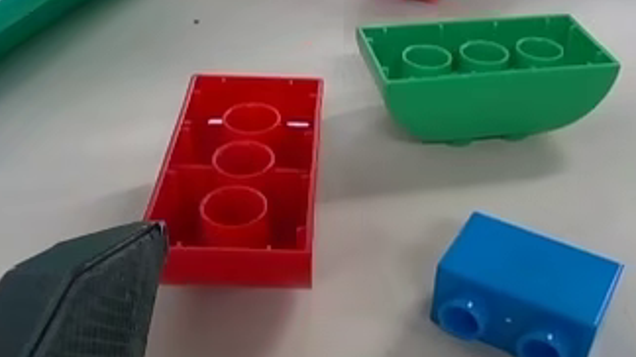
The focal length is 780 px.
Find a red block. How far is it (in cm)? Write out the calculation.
Pixel: (232, 197)
Endpoints: (160, 177), (314, 185)
Apparent size = sqrt((314 - 160)^2 + (185 - 177)^2) = 154 px
True size: about 3.1 cm
Distance = focal length * true size / apparent size = 780 * 3.1 / 154 = 15.7 cm
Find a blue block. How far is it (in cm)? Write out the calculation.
Pixel: (521, 291)
Endpoints: (440, 262), (600, 326)
Apparent size = sqrt((600 - 440)^2 + (326 - 262)^2) = 172 px
True size: about 3.1 cm
Distance = focal length * true size / apparent size = 780 * 3.1 / 172 = 14.1 cm
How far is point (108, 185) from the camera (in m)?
0.19
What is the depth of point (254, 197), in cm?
15.2
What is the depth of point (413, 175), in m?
0.20
